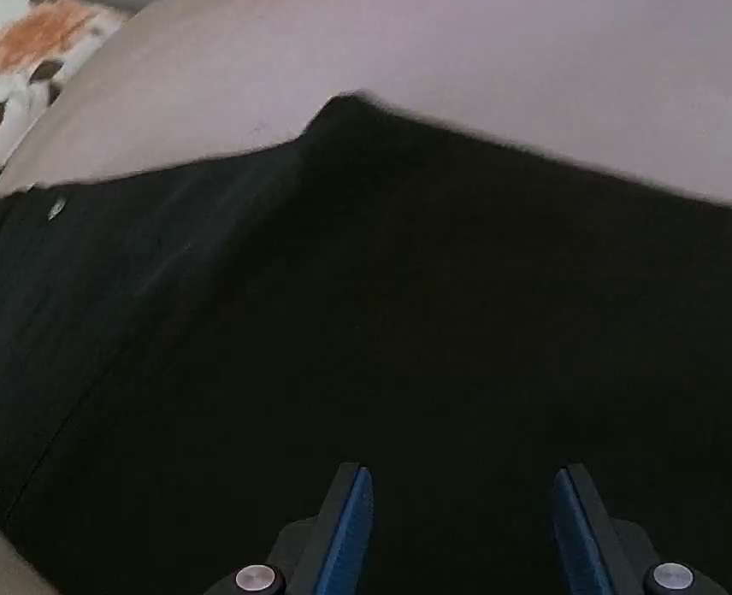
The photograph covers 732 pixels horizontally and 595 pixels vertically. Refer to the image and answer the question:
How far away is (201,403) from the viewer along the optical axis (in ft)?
0.618

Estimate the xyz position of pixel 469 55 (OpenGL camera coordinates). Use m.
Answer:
(0.049, 0.127, -0.252)

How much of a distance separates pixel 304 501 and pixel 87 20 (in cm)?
75.8

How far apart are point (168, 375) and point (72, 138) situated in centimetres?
36.5

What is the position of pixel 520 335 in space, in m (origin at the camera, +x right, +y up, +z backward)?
(0.046, -0.011, -0.153)

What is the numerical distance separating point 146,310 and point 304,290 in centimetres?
8.6

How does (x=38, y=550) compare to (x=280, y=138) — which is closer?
(x=38, y=550)

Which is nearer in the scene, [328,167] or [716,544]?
[716,544]

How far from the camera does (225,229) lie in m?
0.229

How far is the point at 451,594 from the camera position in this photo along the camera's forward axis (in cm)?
12.2

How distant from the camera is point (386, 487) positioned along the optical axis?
145 millimetres

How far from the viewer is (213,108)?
328 millimetres

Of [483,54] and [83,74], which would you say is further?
[83,74]

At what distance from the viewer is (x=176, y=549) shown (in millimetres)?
160

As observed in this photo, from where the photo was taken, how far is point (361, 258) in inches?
7.52

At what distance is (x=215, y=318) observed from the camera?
20.7 cm

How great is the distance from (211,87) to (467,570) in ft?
1.133

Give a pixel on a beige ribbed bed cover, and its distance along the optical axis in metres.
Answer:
(635,44), 0.215 metres
